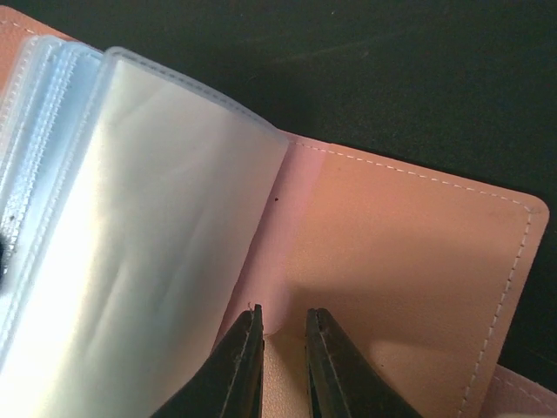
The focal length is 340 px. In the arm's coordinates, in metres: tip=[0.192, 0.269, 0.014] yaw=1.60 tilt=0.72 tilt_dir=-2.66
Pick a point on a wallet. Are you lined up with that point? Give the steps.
Wallet: at (163, 212)
Where the gripper would land if lowered straight down: (294, 324)
Gap right in the image ≈ -0.022 m
Gap up in the image ≈ 0.031 m
Image right, in the arm's axes = (cos(yaw), sin(yaw)) = (cos(1.60), sin(1.60)) = (-0.029, 1.000)
Image up, in the arm's axes = (-sin(yaw), cos(yaw)) = (-1.000, -0.029)
Move = gap right × image right + gap up × image up = -0.022 × (-0.029, 1.000) + 0.031 × (-1.000, -0.029) = (-0.030, -0.023) m
Goal = tip + move = (0.192, 0.269) + (-0.030, -0.023) = (0.162, 0.246) m
Length of the move = √((-0.030)² + (-0.023)²) = 0.038 m
Lined up (within 0.02 m)? 0.038 ≥ 0.02, so no
